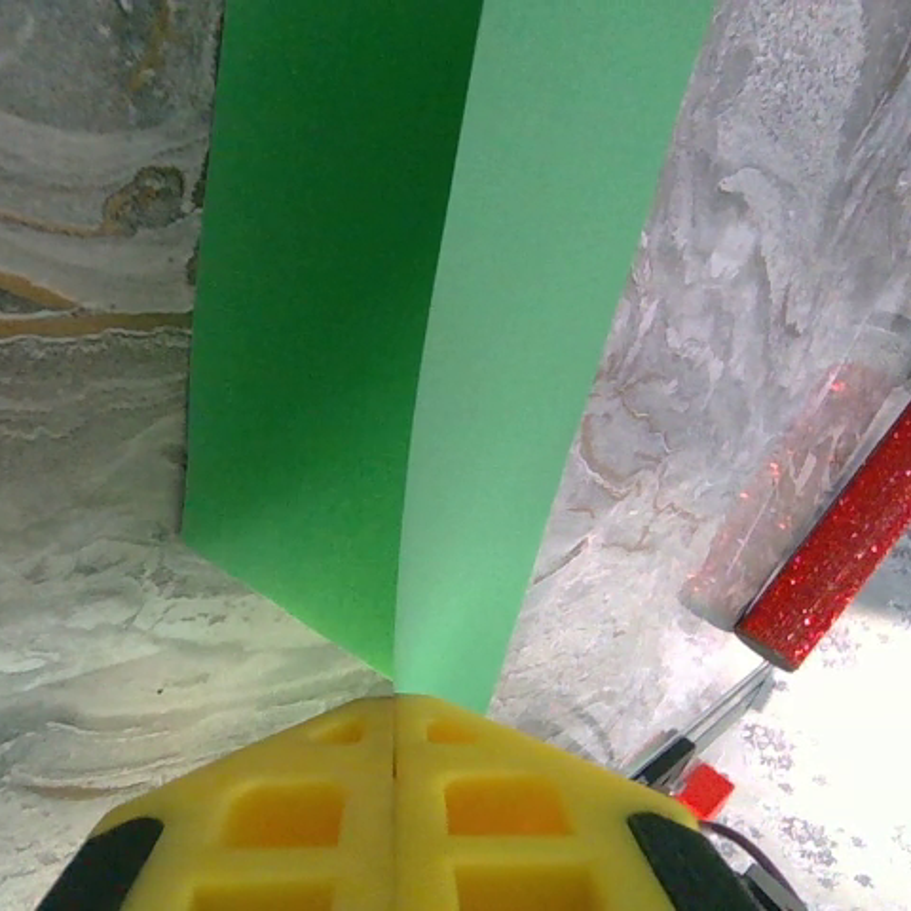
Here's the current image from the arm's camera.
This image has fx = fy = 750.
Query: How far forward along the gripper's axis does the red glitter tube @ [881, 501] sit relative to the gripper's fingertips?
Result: 12.3in.
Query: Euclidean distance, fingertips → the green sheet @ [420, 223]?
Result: 2.4in.
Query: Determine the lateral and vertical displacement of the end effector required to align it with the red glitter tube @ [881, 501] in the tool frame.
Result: Right 11.4in / down 5.4in.
